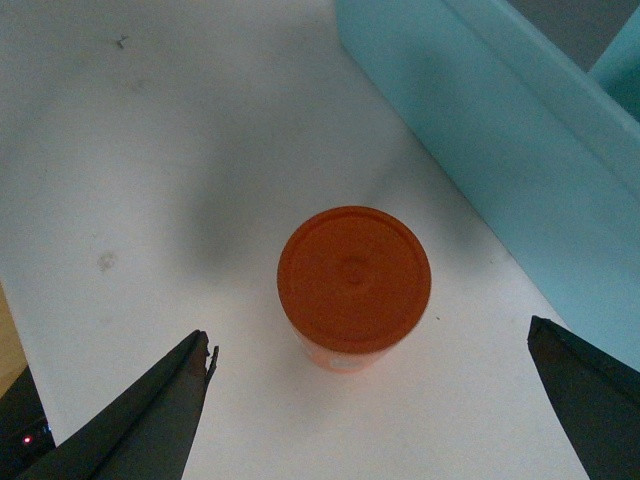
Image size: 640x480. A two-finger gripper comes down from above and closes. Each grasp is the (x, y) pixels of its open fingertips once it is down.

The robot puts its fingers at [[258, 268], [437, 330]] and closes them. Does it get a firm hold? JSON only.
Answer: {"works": true}

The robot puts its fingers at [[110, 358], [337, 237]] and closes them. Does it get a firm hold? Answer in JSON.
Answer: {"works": false, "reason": "finger_hits_object"}

